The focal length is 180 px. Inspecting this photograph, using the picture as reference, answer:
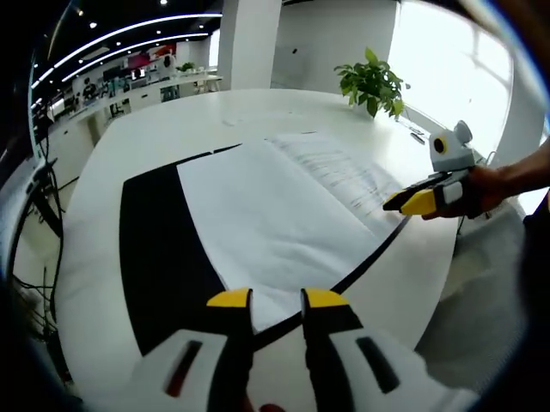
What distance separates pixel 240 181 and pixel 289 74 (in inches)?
135.81

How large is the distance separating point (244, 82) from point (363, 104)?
234.5cm

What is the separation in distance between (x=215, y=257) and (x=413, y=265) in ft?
0.84

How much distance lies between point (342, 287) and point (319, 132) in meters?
0.41

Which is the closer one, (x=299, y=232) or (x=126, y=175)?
(x=299, y=232)

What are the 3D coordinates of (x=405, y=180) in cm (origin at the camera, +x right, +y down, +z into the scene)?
(30.2, -6.0, 34.6)

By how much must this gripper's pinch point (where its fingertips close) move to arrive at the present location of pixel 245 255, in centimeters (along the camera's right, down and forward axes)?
(-3.6, -0.8, 6.6)

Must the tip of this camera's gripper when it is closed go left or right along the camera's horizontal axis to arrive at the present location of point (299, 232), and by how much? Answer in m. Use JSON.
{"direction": "right", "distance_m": 0.023}

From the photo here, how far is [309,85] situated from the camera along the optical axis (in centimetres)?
255.0

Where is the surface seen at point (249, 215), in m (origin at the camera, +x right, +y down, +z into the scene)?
(-0.034, 0.011, 0.221)

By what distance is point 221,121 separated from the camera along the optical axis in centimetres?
45.9

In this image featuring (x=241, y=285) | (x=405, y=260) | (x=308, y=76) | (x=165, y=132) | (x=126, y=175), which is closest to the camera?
(x=241, y=285)

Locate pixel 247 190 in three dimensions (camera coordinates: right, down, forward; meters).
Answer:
(-0.041, -0.021, 0.252)

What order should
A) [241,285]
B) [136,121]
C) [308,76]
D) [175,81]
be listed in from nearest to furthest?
[241,285], [136,121], [175,81], [308,76]

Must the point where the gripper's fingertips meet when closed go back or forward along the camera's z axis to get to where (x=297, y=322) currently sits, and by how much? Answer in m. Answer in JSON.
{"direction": "forward", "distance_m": 0.024}

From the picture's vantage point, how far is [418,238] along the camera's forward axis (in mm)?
224

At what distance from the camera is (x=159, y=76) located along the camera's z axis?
8.649ft

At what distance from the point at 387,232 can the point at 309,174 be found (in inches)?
5.91

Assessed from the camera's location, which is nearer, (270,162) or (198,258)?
(198,258)

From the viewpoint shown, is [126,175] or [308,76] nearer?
[126,175]

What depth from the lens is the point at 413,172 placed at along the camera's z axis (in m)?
0.39

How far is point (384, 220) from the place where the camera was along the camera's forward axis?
23.1 centimetres

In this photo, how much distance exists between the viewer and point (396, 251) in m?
0.20

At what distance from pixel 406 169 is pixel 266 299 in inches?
18.57

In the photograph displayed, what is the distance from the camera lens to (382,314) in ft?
0.47

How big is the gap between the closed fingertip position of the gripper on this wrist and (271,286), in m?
0.05

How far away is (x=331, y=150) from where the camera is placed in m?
0.37
